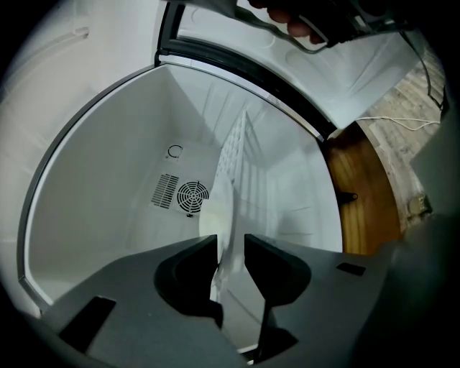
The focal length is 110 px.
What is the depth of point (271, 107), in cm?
21.4
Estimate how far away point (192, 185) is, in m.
0.29
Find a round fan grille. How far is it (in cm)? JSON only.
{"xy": [192, 195], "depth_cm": 27.7}
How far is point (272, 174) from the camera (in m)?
0.40
